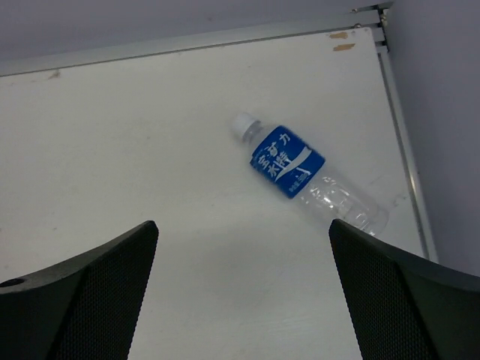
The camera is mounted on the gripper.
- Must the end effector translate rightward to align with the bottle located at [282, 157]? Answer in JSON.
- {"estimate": true}
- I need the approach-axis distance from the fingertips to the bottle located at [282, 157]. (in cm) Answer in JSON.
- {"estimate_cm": 15.4}
